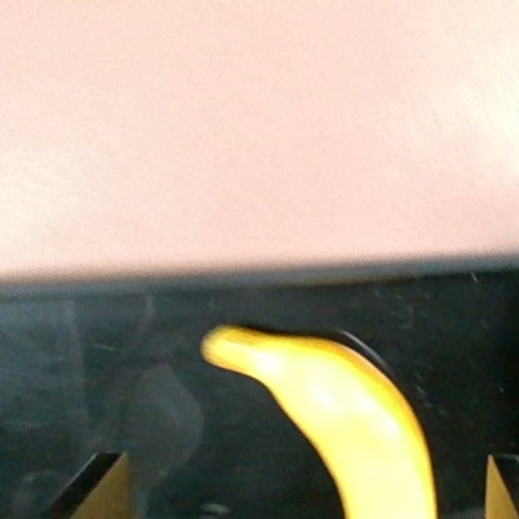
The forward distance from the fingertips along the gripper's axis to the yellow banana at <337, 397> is 0.070 meters.
